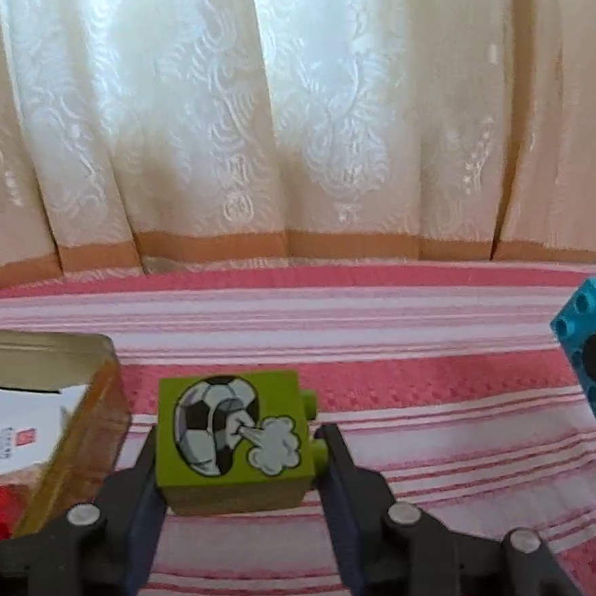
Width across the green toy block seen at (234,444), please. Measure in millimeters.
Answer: 38mm
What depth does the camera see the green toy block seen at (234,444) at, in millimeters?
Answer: 98mm
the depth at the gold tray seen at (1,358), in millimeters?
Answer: 243mm
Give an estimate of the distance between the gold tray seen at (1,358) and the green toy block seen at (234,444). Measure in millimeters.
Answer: 216mm
